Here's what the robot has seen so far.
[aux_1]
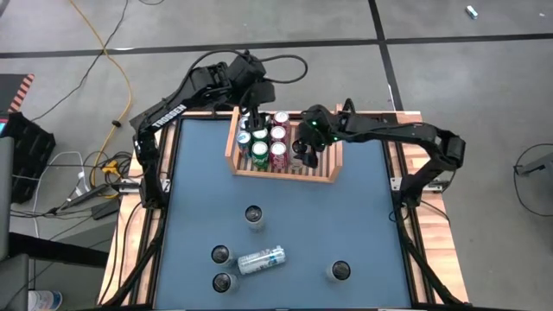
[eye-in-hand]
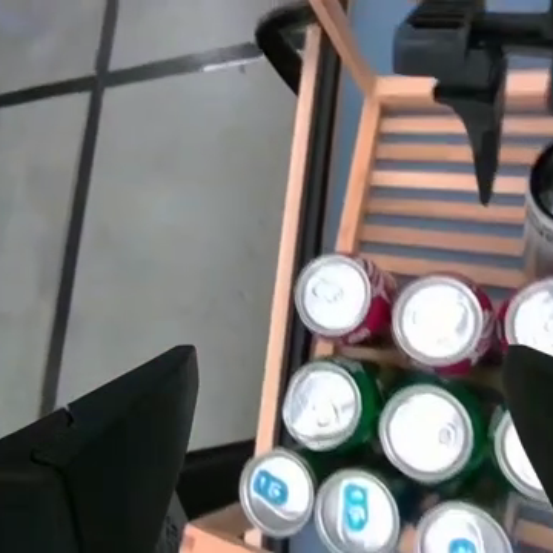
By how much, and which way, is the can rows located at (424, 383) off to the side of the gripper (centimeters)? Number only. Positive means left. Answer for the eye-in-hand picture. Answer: -6.3
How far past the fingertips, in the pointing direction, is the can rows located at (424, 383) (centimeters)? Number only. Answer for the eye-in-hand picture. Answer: 16.7
